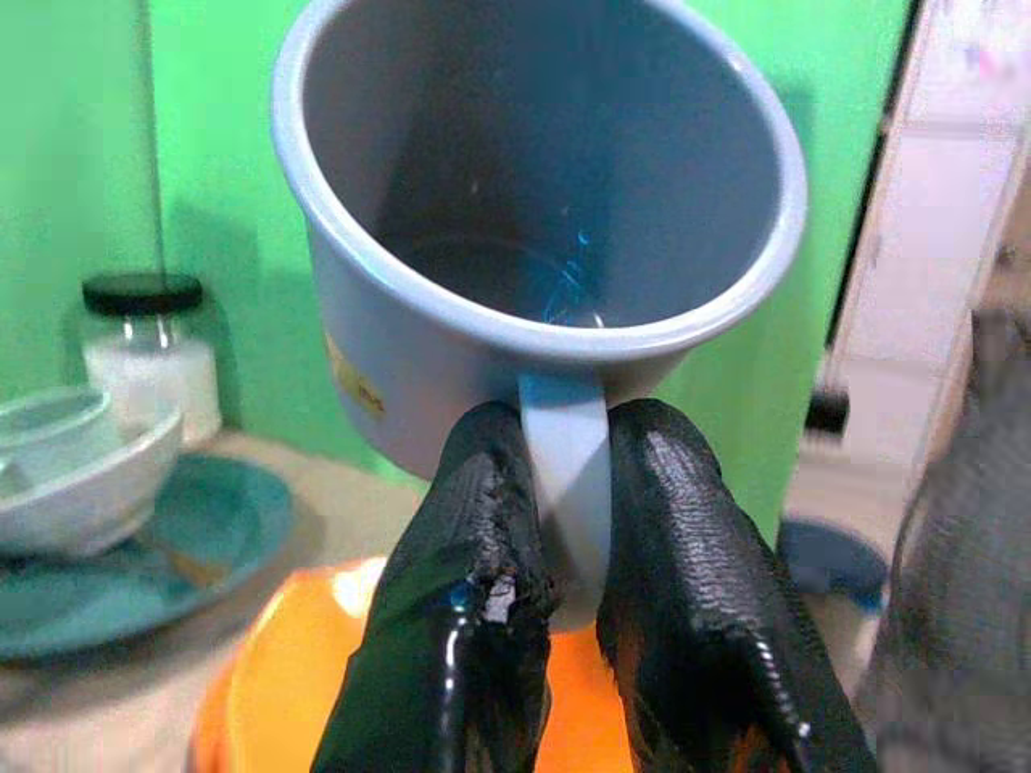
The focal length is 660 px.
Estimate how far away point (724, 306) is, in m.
0.08
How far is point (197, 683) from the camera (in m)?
0.34
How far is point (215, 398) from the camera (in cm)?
60.3
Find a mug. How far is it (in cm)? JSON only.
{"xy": [550, 192], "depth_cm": 15.2}
